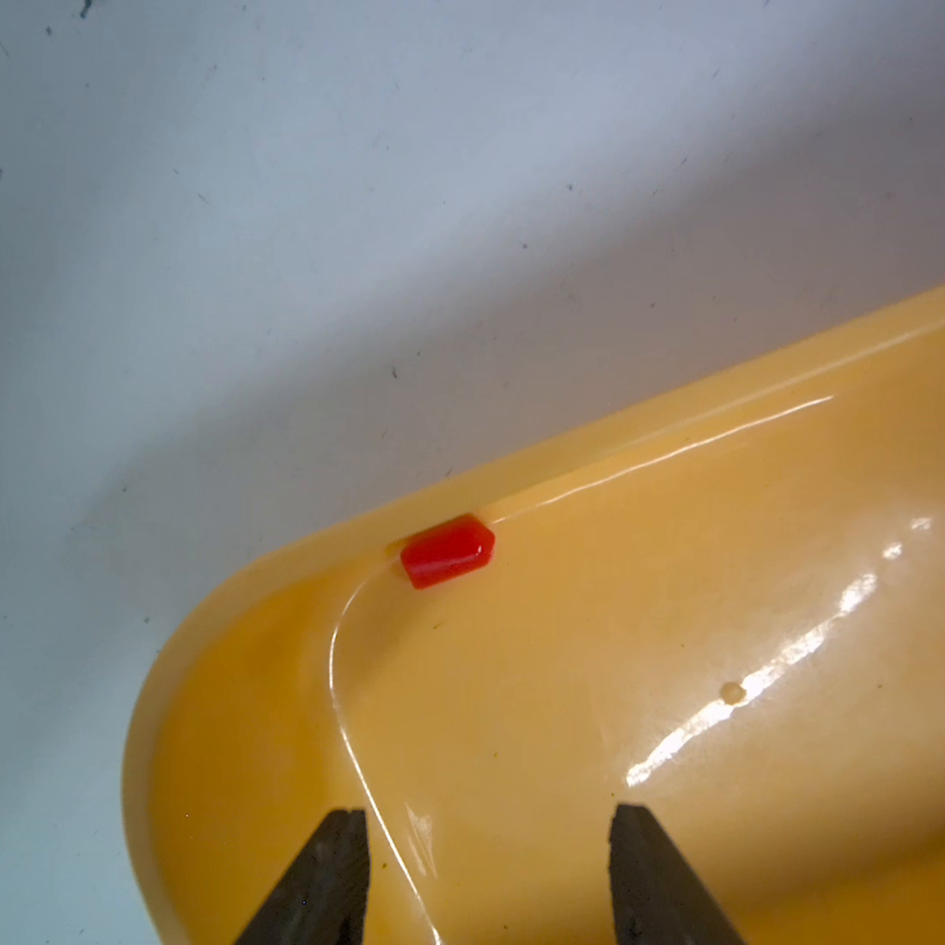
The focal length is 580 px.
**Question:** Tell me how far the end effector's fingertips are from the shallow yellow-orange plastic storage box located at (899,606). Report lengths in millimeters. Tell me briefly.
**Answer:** 118 mm away.

